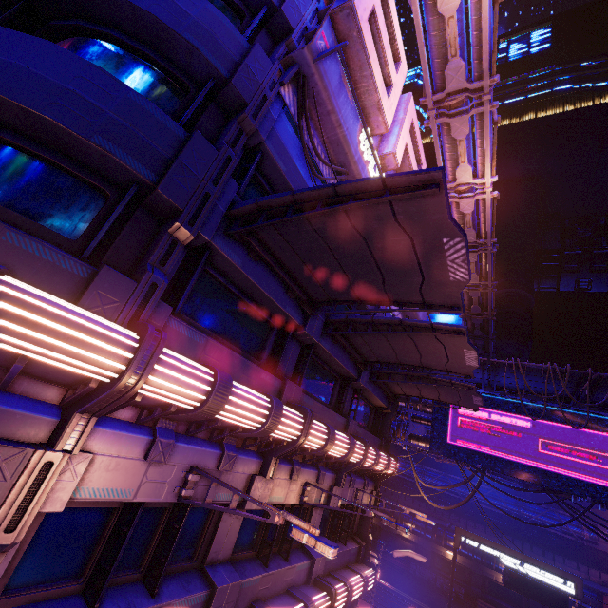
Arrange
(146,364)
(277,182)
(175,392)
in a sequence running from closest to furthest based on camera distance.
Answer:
(146,364) → (175,392) → (277,182)

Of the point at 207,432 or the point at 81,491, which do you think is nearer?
the point at 81,491

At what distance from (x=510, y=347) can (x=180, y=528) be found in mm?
60199

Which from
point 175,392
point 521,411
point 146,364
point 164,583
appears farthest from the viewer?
point 521,411

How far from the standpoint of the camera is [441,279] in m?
6.32

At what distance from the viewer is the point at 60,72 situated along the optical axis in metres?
4.68

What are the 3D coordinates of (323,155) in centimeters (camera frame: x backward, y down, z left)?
(-909, -444, -58)

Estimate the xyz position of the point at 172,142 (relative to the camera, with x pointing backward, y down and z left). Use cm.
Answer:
(-536, -284, 232)

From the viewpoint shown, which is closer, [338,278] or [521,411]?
[338,278]

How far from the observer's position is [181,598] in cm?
603

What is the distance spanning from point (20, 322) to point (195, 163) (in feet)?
12.0

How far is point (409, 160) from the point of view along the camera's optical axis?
11.6 metres

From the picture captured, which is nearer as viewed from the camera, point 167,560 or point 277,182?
point 167,560

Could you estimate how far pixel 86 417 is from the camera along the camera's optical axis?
4250 mm

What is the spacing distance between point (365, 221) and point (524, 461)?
19742 mm

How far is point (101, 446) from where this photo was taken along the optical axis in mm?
4645

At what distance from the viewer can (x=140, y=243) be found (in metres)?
5.28

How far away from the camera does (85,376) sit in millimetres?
4016

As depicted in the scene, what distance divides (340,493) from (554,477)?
13.6 m

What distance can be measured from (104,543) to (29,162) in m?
6.49

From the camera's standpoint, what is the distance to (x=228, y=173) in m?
6.08

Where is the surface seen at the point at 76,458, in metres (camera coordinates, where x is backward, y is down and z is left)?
(-4.27, 2.17, 3.20)

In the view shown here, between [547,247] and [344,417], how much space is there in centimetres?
7574
